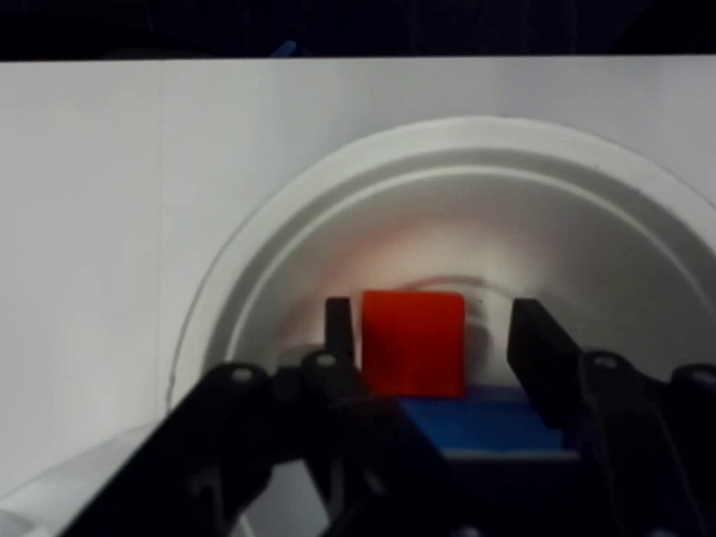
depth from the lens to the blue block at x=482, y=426 160 millimeters
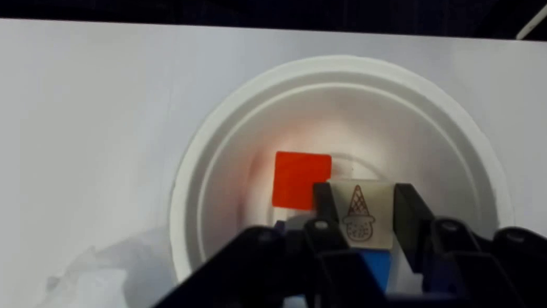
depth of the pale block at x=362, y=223 162 millimeters
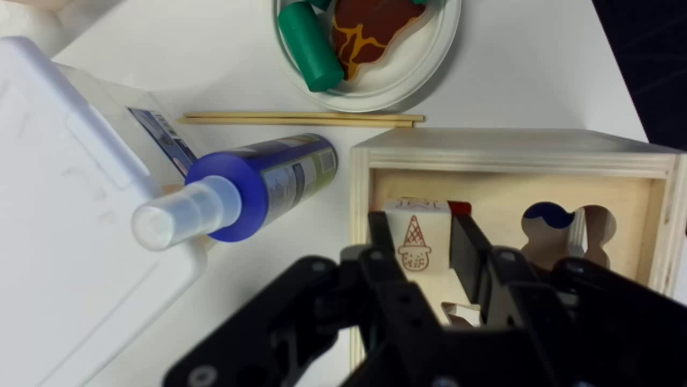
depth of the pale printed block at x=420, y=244 170 millimeters
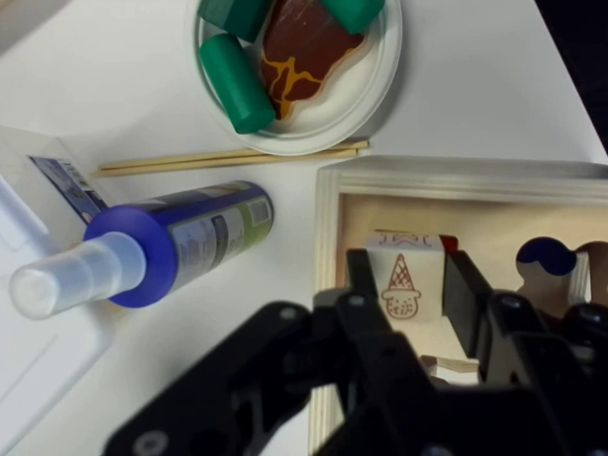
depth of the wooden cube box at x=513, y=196 167 millimeters
